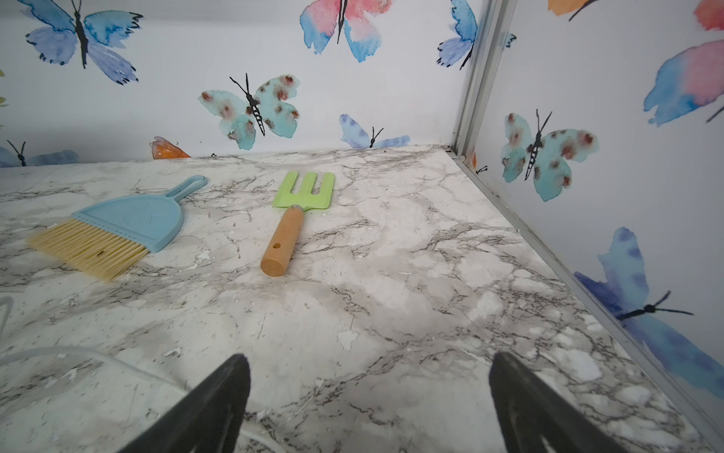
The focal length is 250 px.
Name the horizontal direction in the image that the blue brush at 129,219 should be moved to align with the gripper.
Right.
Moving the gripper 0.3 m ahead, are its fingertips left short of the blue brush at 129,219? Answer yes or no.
No.
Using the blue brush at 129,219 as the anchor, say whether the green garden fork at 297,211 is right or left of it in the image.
Right.
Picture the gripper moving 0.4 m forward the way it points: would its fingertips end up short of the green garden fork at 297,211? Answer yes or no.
No.
